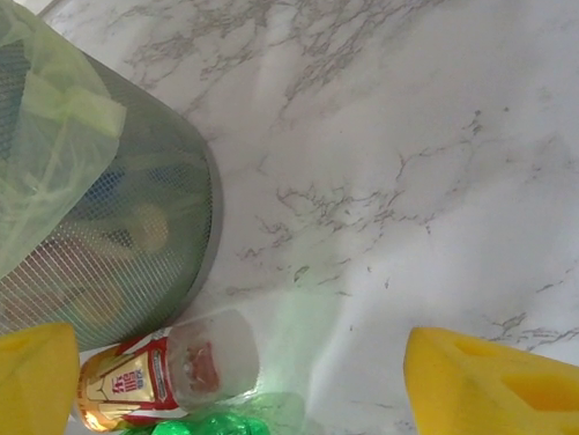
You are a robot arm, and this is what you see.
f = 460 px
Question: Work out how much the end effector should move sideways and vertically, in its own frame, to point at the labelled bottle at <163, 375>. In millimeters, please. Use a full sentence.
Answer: In the gripper frame, pointing the fingers straight at the labelled bottle at <163, 375> calls for a shift of 51 mm left and 171 mm down.

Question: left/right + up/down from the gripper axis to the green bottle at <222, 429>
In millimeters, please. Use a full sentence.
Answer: In gripper coordinates, pointing the fingers straight at the green bottle at <222, 429> calls for a shift of 12 mm left and 194 mm down.

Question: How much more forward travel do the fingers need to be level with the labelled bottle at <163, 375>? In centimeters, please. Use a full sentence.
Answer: The forward offset of the labelled bottle at <163, 375> from the gripper's fingertips along the gripper's axis is 14.4 cm.

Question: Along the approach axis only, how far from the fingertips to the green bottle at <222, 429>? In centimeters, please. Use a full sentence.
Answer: Projected onto the approach axis, the distance from the fingertips to the green bottle at <222, 429> comes to 12.3 cm.

